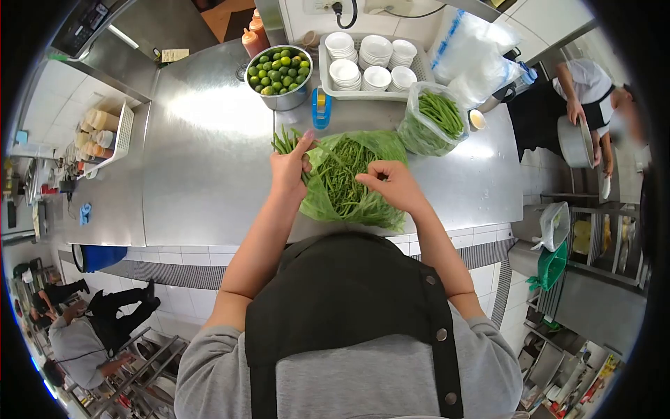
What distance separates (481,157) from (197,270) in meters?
1.90

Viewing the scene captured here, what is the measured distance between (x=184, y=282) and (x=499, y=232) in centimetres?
280.1

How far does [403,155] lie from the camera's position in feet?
1.70

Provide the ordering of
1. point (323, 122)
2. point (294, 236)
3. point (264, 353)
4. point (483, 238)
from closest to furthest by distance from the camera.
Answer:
point (264, 353), point (323, 122), point (294, 236), point (483, 238)

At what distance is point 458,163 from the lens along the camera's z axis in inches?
23.38

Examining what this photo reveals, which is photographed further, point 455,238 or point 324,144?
point 455,238

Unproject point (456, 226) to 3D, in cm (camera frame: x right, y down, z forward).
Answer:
(39.9, 3.4, 59.8)

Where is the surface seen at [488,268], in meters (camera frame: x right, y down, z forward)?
(1.468, 0.496, 1.548)

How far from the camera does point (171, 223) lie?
0.60 m

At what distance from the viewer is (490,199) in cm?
58.8

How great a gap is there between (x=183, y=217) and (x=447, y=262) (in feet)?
2.46

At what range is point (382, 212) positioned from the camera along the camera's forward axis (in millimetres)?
513

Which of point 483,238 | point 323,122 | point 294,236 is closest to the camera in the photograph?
point 323,122

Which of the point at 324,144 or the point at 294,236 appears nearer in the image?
the point at 324,144

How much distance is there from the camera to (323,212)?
0.54 m

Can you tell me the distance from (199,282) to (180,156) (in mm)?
1272

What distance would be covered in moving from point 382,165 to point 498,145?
60.4 cm

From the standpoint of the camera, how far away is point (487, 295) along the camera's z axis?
1541 millimetres

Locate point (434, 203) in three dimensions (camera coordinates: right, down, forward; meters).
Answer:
(0.322, -0.036, 0.609)

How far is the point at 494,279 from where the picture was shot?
153.8cm

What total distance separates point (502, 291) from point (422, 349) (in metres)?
2.23

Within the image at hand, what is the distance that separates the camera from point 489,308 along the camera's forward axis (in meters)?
1.53

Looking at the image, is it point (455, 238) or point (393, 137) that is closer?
point (393, 137)
